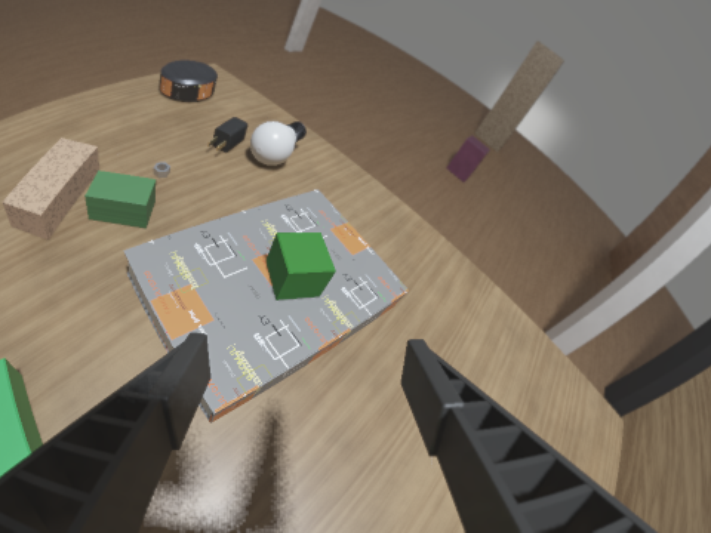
1. How distant is the nut @ x=162, y=169 from the cube @ x=299, y=265 (m)? Digits only.
0.213
2. Range to the book @ x=242, y=298 (m)? Digits only.
0.254
3. What's the range from the camera to the bulb @ x=276, y=141 (m)? Digits only.
0.372
4. How far away does the spot at pixel x=449, y=286 sit from the point where this was shot (m)? Digits only.
0.412
5. Answer this for the image: the box @ x=52, y=187 closer to the camera than the nut @ x=162, y=169? (Y/N)
Y.
6. Looking at this photo, what's the depth of the cube @ x=299, y=265 (m)? Digits only.
0.247
